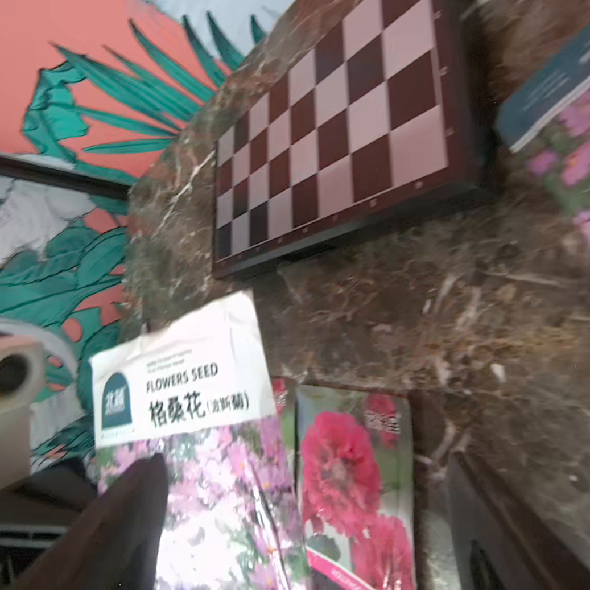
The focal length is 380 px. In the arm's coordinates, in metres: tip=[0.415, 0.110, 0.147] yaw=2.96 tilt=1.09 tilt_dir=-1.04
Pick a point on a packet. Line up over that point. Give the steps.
Packet: pixel (356, 494)
Spot straight below the gripper: (530, 432)
Gap right in the image ≈ -0.111 m
Gap up in the image ≈ -0.046 m
Image right, in the arm's axes = (cos(yaw), sin(yaw)) = (cos(2.96), sin(2.96)) = (-0.984, 0.181)
Image up, in the arm's axes = (-sin(yaw), cos(yaw)) = (-0.181, -0.984)
Move = gap right × image right + gap up × image up = -0.111 × (-0.984, 0.181) + (-0.046) × (-0.181, -0.984) = (0.118, 0.025) m
New position = tip + move = (0.415, 0.110) + (0.118, 0.025) = (0.533, 0.135) m
Length of the move = √(0.118² + 0.025²) = 0.121 m
Lined up to begin with (within 0.02 m)? 0.121 ≥ 0.02, so no
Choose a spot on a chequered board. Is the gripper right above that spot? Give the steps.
Chequered board: pixel (352, 138)
Spot straight below the gripper: (530, 432)
Gap right in the image ≈ -0.069 m
Gap up in the image ≈ 0.160 m
Image right, in the arm's axes = (cos(yaw), sin(yaw)) = (cos(2.96), sin(2.96)) = (-0.984, 0.181)
Image up, in the arm's axes = (-sin(yaw), cos(yaw)) = (-0.181, -0.984)
Move = gap right × image right + gap up × image up = -0.069 × (-0.984, 0.181) + 0.160 × (-0.181, -0.984) = (0.039, -0.170) m
New position = tip + move = (0.415, 0.110) + (0.039, -0.170) = (0.454, -0.060) m
Length of the move = √(0.039² + (-0.170)²) = 0.174 m
Lined up (within 0.02 m)? 0.174 ≥ 0.02, so no
